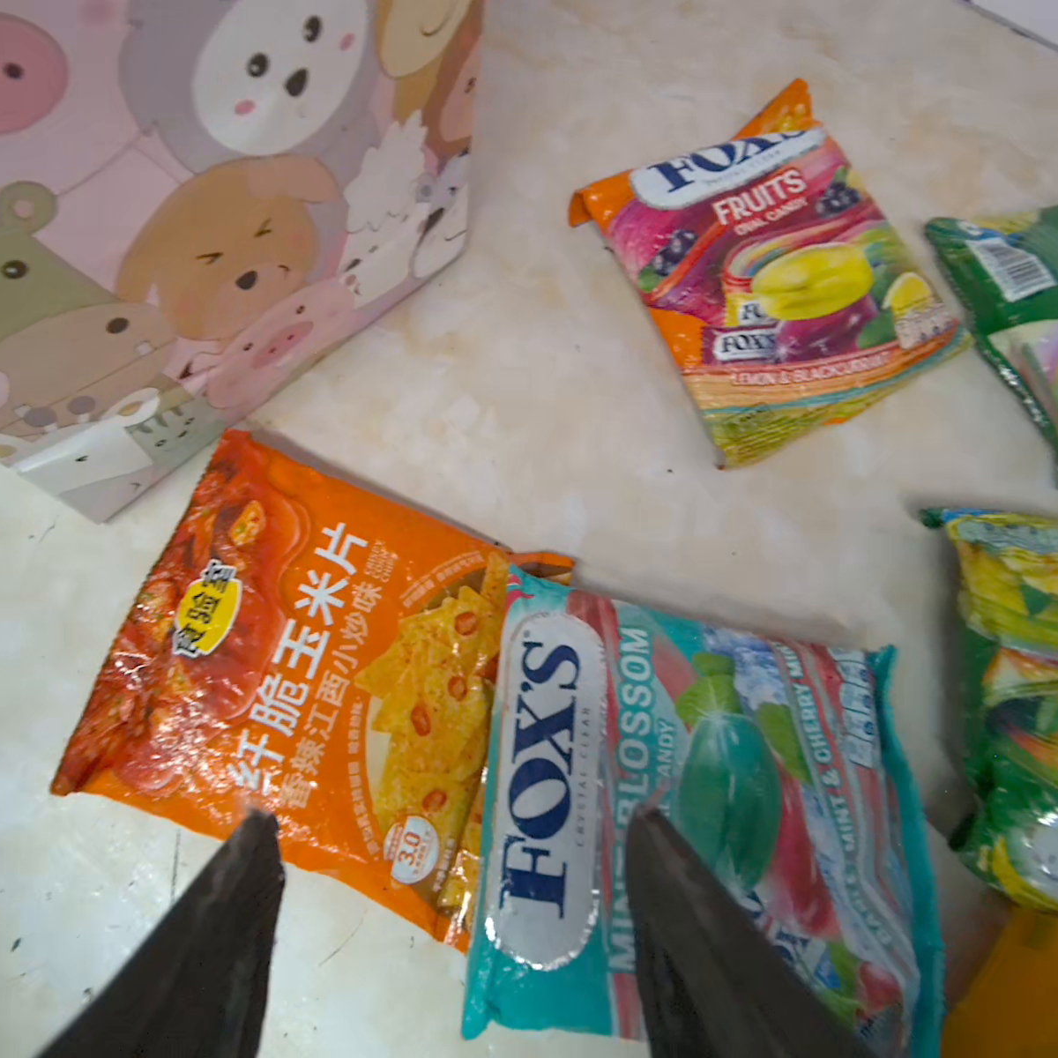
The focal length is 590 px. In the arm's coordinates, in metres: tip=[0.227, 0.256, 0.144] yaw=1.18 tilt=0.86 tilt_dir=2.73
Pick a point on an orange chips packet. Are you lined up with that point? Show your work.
Orange chips packet: at (303, 661)
Where the gripper would land if lowered straight down: (444, 807)
Offset right in the image ≈ -0.051 m
Offset up in the image ≈ 0.044 m
Image right, in the arm's axes = (cos(yaw), sin(yaw)) = (cos(1.18), sin(1.18)) = (0.381, 0.925)
Image up, in the arm's axes = (-sin(yaw), cos(yaw)) = (-0.925, 0.381)
Move = offset right · image right + offset up · image up = -0.051 · (0.381, 0.925) + 0.044 · (-0.925, 0.381) = (-0.060, -0.030) m
Target = tip + move = (0.227, 0.256) + (-0.060, -0.030) = (0.167, 0.226) m
Distance to move = √((-0.060)² + (-0.030)²) = 0.067 m
Lined up (within 0.02 m)? 0.067 ≥ 0.02, so no
